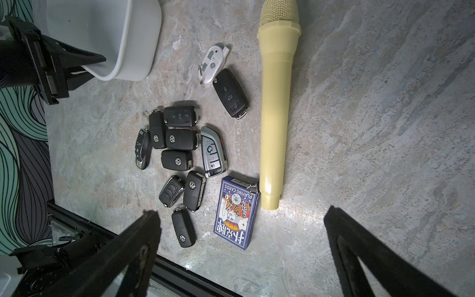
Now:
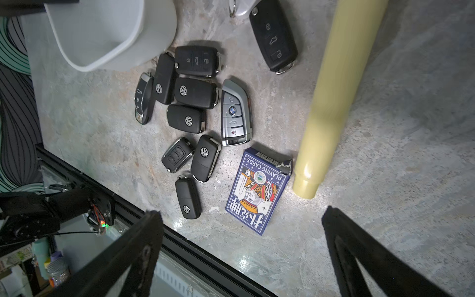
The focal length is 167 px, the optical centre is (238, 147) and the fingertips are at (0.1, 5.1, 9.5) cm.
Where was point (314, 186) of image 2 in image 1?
[276, 199]
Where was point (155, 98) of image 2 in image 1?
[153, 146]
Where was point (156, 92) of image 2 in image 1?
[154, 141]
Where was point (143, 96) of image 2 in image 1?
[142, 146]
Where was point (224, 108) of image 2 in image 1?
[203, 148]
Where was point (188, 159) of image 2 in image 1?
[180, 193]
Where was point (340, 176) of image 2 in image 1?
[296, 188]
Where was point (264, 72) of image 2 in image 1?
[229, 118]
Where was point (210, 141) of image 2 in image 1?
[196, 175]
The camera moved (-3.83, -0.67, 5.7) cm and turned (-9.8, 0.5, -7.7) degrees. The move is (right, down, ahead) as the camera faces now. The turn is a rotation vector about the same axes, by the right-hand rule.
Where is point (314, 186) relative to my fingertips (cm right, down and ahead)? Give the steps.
In image 1: (276, 199)
Lens distortion: small
Without the rotation = (276, 199) rotated by (9.8, -0.5, 7.7) degrees = (268, 173)
Parallax in x = 268 - 314 = -46 px
Pixels from centre = 268 - 238 = 30 px
Depth = (focal length · move right - pixels from centre · move ahead) / parallax = (167 · (-3.83) - 30 · 5.7) / (-46) = (-639.61 - 171) / (-46) = -810.61 / (-46) = 17.6 cm
Right of the camera ≈ 8.0 cm
Down from the camera ≈ 3.9 cm
From the fingertips = (right, down, depth) - fingertips = (8.0, 3.9, 17.6) - (0.1, 5.1, 9.5) = (7.9, -1.2, 8.1) cm
Would closing now pinch that exact spot? no
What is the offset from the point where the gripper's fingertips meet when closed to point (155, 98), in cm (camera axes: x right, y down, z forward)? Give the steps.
In image 1: (153, 146)
Lens distortion: small
Without the rotation = (153, 146) rotated by (9.8, -0.5, 7.7) degrees = (152, 105)
Parallax in y = 105 - 98 = 7 px, too small to triangulate
Depth ≈ 25.3 cm
Right of the camera ≈ -12.6 cm
Down from the camera ≈ -6.9 cm
From the fingertips = (right, down, depth) - fingertips = (-12.6, -6.9, 25.3) - (0.1, 5.1, 9.5) = (-12.7, -12.0, 15.8) cm
Would closing now pinch that exact spot? no
